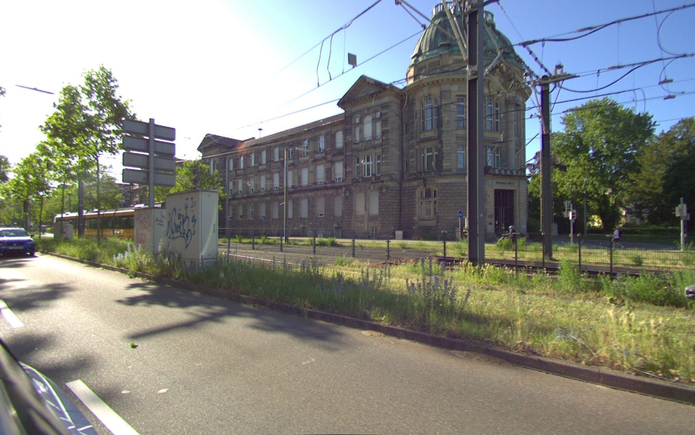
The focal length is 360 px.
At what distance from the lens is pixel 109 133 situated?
18786 mm

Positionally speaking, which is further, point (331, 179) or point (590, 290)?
point (331, 179)

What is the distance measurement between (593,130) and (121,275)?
6531 cm

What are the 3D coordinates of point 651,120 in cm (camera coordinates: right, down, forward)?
(4865, -1457, 5675)

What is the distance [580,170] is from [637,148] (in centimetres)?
923

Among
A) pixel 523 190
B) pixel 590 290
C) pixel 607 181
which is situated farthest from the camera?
pixel 607 181

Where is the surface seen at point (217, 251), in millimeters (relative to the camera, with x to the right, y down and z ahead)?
(-3149, 859, 9124)

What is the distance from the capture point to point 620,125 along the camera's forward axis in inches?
2116

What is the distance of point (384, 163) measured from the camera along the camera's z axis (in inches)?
1674

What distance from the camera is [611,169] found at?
55.0 metres

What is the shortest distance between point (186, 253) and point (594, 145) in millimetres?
66735

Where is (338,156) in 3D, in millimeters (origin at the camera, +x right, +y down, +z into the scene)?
(-480, -7823, 48951)

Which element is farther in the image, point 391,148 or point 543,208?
point 391,148

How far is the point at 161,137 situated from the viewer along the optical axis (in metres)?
13.6

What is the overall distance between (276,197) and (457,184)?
30122mm

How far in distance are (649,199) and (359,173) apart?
127 feet

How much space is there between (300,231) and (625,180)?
50090mm

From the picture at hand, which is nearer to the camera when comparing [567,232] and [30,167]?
[30,167]

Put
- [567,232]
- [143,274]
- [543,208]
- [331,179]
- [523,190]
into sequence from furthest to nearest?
[567,232] → [331,179] → [523,190] → [543,208] → [143,274]

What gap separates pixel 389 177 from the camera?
138 ft

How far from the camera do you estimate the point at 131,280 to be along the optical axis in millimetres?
9278

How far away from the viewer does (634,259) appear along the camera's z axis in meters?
13.4

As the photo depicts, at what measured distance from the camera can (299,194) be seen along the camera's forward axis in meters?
54.0
